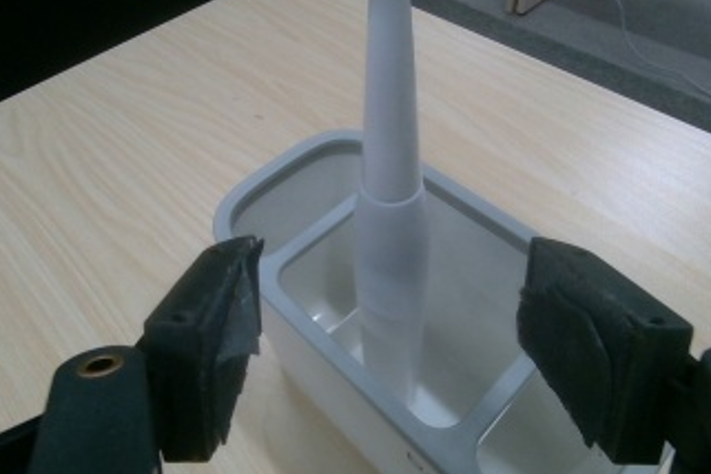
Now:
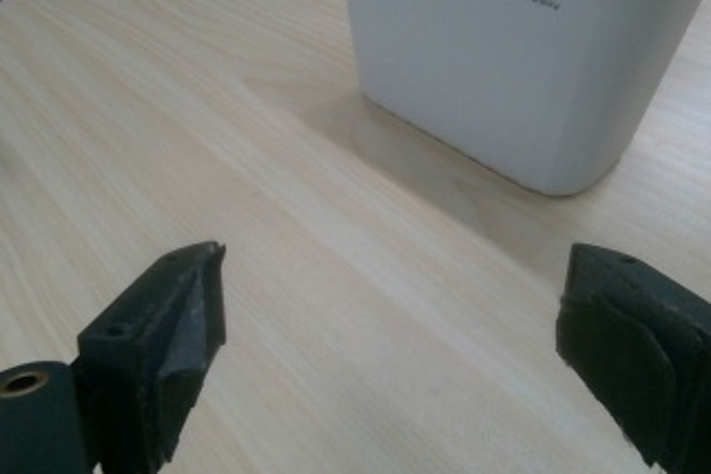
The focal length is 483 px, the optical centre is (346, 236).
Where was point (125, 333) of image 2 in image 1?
on the gripper
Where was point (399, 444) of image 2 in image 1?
out of view
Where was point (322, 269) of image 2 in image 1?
out of view
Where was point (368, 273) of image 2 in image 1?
out of view
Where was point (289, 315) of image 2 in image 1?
out of view
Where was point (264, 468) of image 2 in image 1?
out of view
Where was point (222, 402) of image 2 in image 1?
out of view
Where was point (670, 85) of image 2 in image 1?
hidden
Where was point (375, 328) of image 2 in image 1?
out of view
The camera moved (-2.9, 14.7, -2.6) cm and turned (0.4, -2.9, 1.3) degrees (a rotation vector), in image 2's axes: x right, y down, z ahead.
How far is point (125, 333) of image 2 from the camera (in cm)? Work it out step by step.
In image 1: it moves with the camera, so can't triangulate
Estimated depth ≈ 6.6 cm
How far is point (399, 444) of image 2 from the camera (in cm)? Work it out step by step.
In image 1: out of view, so can't triangulate
Estimated depth ≈ 16.9 cm
